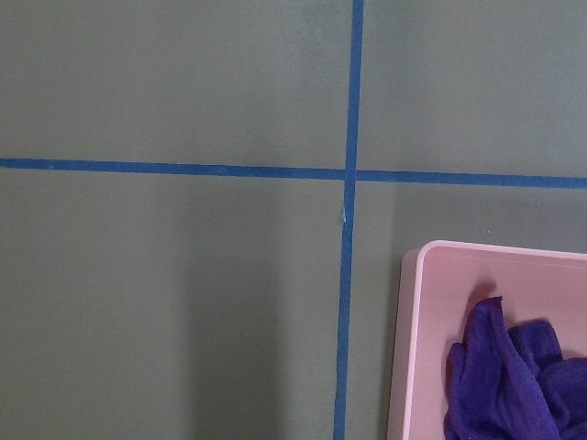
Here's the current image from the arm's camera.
Input: Quick one: depth of the pink tray located at (412,366) (inches)?
Output: Around 11.4 inches.
Input: What's the camera depth reading for pixel (470,203) (inches)?
Output: Around 15.3 inches.
Input: Estimate the camera's range to pixel (383,251). [inches]
Output: Around 15.4 inches.
Input: Camera distance of pixel (178,226) (inches)?
Output: Around 16.0 inches.
Input: Please determine whether pixel (554,399) is closer to the camera than pixel (119,173). (yes/no)
Output: Yes.
Input: Compute the depth of pixel (532,322) in camera coordinates. [inches]
Output: Around 14.9 inches.
Input: From where this photo was taken, how far away is pixel (114,221) (inches)?
Output: Around 16.1 inches.
